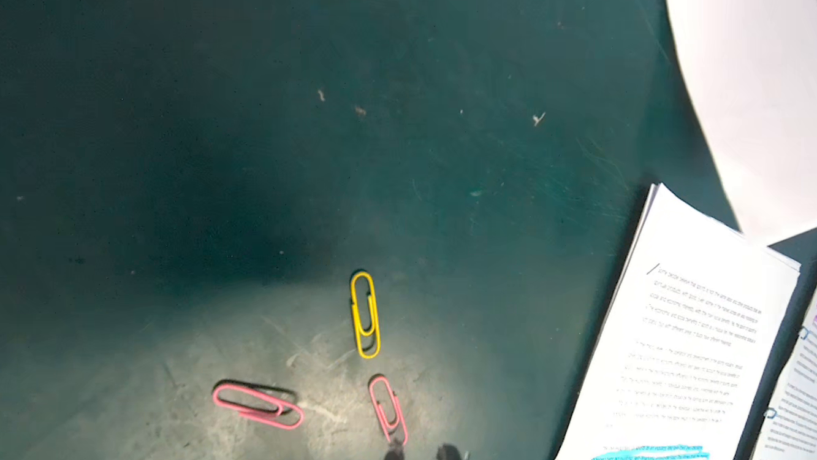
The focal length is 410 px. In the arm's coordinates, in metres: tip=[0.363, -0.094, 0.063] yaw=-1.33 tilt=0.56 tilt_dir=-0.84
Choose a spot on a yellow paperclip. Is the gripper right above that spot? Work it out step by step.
Yellow paperclip: at (361, 333)
Spot straight below the gripper: (347, 352)
Offset right in the image ≈ 0.004 m
Offset up in the image ≈ 0.005 m
Image right, in the arm's axes = (cos(yaw), sin(yaw)) = (cos(-1.33), sin(-1.33)) = (0.238, -0.971)
Image up, in the arm's axes = (-sin(yaw), cos(yaw)) = (0.971, 0.238)
Move = offset right × image right + offset up × image up = 0.004 × (0.238, -0.971) + 0.005 × (0.971, 0.238) = (0.006, -0.003) m
Target = tip + move = (0.363, -0.094) + (0.006, -0.003) = (0.369, -0.097) m
Distance to move = √(0.006² + (-0.003)²) = 0.007 m
Lined up (within 0.02 m)? 0.007 < 0.02, so yes
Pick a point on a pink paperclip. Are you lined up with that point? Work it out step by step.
Pink paperclip: at (271, 417)
Spot straight below the gripper: (347, 352)
Offset right in the image ≈ -0.026 m
Offset up in the image ≈ -0.014 m
Image right, in the arm's axes = (cos(yaw), sin(yaw)) = (cos(-1.33), sin(-1.33)) = (0.238, -0.971)
Image up, in the arm's axes = (-sin(yaw), cos(yaw)) = (0.971, 0.238)
Move = offset right × image right + offset up × image up = -0.026 × (0.238, -0.971) + (-0.014) × (0.971, 0.238) = (-0.020, 0.022) m
Target = tip + move = (0.363, -0.094) + (-0.020, 0.022) = (0.343, -0.072) m
Distance to move = √((-0.020)² + 0.022²) = 0.030 m
Lined up (within 0.02 m)? 0.030 ≥ 0.02, so no
